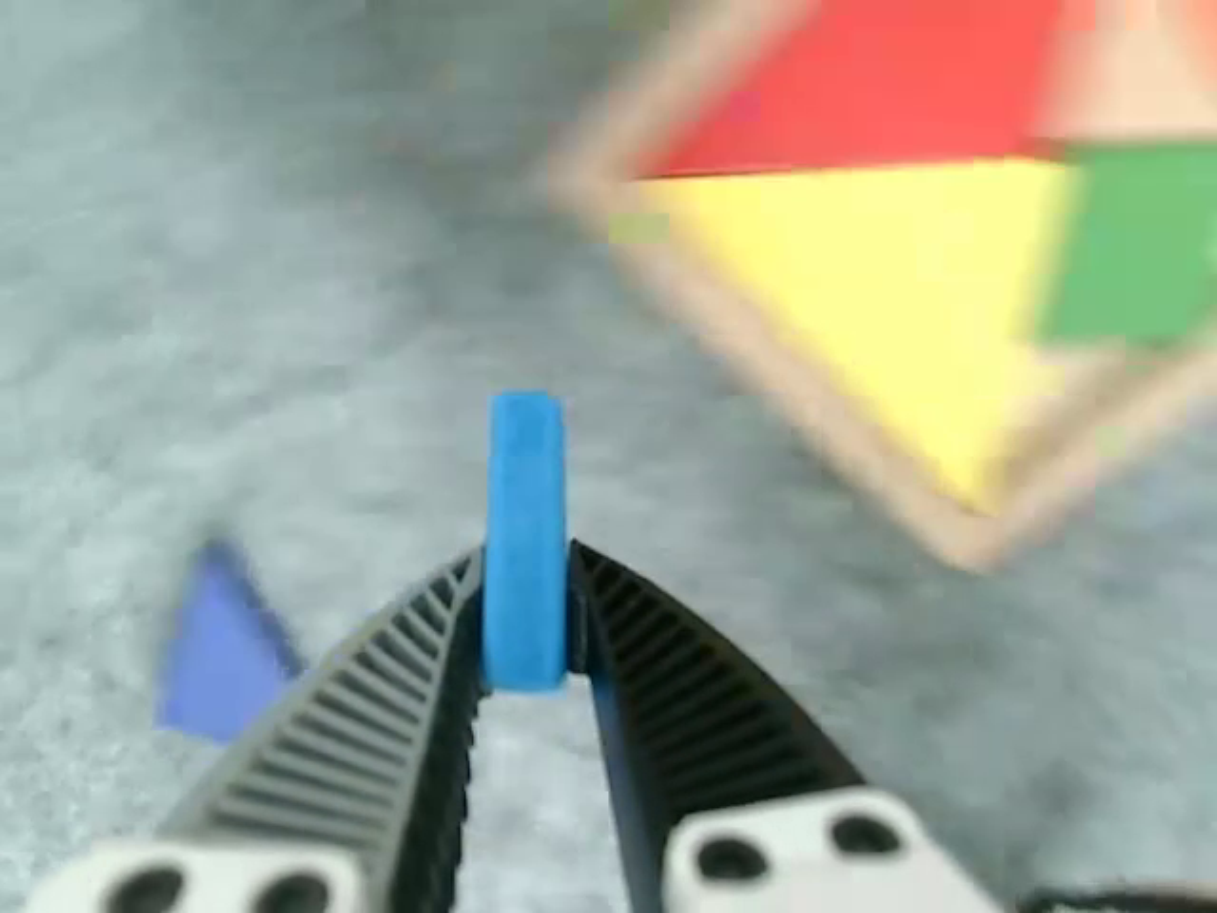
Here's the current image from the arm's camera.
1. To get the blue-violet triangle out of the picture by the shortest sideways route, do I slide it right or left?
left
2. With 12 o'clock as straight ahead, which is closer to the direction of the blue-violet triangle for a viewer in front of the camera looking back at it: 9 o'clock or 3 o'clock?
3 o'clock
